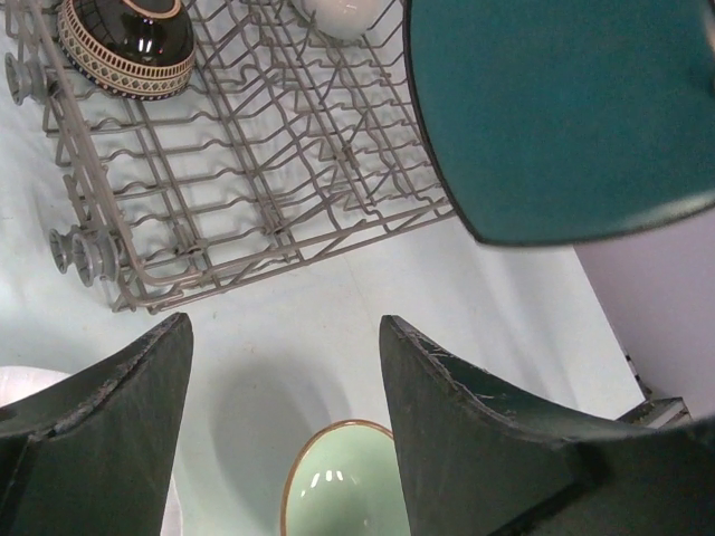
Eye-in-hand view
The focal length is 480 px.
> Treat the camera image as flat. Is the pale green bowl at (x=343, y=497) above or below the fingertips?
The pale green bowl at (x=343, y=497) appears below the fingertips in the camera image.
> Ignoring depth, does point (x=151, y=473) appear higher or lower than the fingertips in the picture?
In the picture, point (x=151, y=473) appears lower than the fingertips.
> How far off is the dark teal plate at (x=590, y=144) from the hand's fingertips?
The fingertips are 22.4 centimeters from the dark teal plate at (x=590, y=144).
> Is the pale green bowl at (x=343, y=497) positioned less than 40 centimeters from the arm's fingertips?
yep
